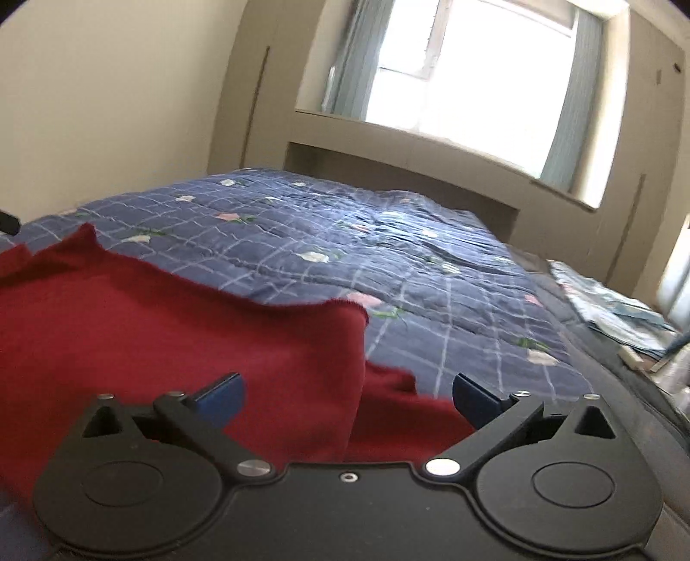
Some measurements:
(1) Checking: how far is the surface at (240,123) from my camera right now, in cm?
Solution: about 172.1 centimetres
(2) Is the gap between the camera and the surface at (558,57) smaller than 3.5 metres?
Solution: yep
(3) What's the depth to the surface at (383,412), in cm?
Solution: about 20.6 centimetres
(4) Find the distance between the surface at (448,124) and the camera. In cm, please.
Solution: about 200.8 centimetres
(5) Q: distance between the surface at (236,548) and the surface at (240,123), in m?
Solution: about 2.126 metres
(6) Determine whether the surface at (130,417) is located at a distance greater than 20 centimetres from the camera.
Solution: nope
